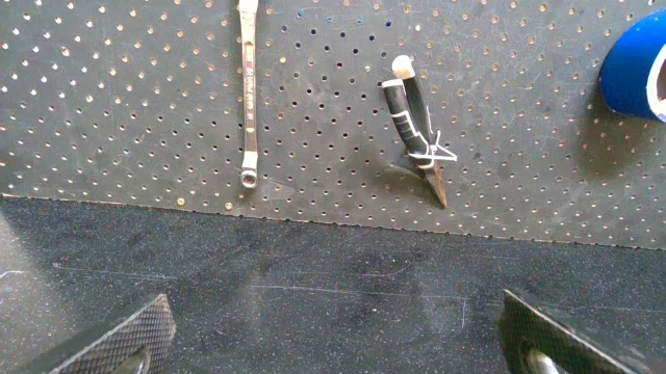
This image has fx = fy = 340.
How would the gripper need to translate, in its own coordinates, for its tips to touch the wrench at column 248, row 94? I need it in centimeters. Tell me briefly.
Should be 8.7 centimetres left, 1.3 centimetres up and 23.9 centimetres forward.
Which way is the pegboard at column 124, row 124 from the fingertips, left or right, and how far? I need it in centimeters. Tell me briefly.
Roughly 21.5 centimetres left.
to reach the blue tape roll at column 635, row 68 do the jaws go right? Answer yes or no.
yes
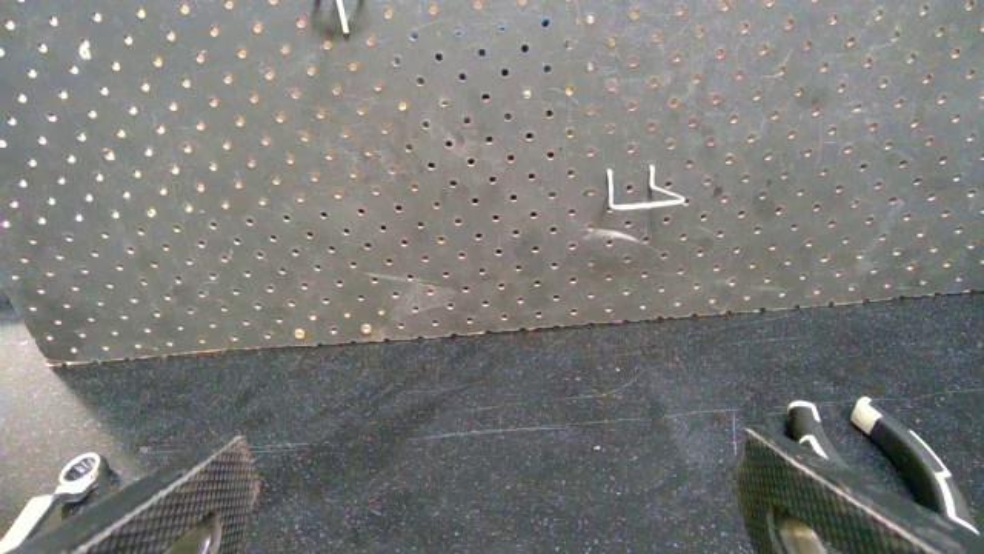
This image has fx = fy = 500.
Which way is the low hook at column 648, row 205 from the fingertips, left or right, and how far? I need it in centimeters. Tell me briefly.
Roughly 9.5 centimetres right.
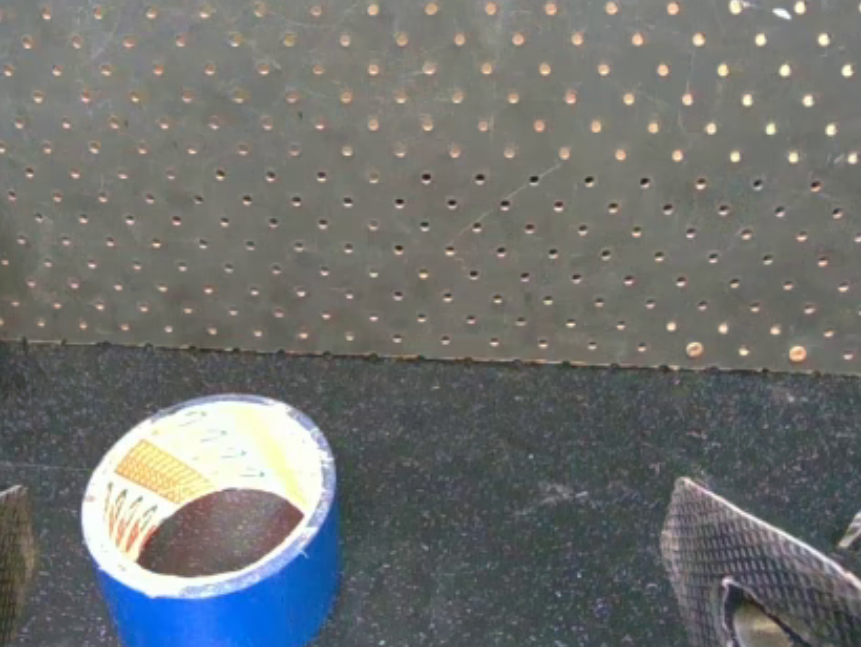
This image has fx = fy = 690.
Which way is the blue tape roll at column 215, row 524 from the fingertips, left or right, and how far? I need it in centimeters. Tell me briefly.
Roughly 5.8 centimetres left.
